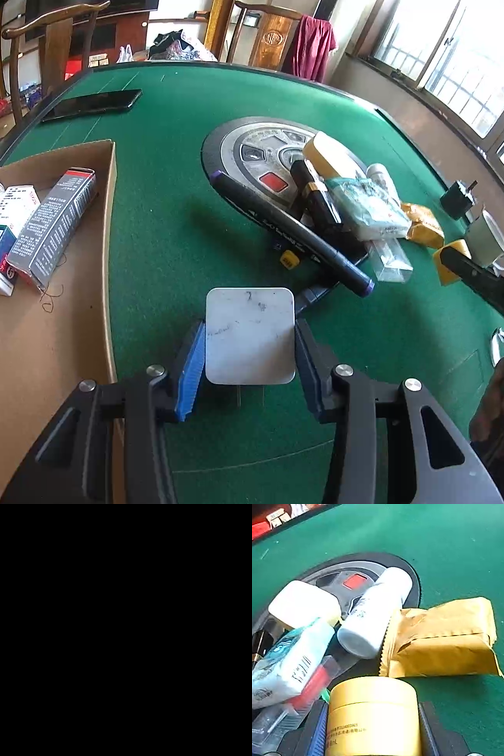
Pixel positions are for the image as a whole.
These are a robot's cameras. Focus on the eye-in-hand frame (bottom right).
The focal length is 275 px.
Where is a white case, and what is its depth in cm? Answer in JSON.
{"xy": [303, 605], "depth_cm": 23.5}
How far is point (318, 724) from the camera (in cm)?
9.7
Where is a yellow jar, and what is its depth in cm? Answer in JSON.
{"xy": [373, 722], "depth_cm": 9.6}
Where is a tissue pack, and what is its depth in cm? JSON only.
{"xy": [286, 664], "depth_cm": 16.5}
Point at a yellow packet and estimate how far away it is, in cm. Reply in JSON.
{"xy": [441, 638], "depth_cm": 15.7}
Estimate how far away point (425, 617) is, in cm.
17.7
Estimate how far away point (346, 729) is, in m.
0.10
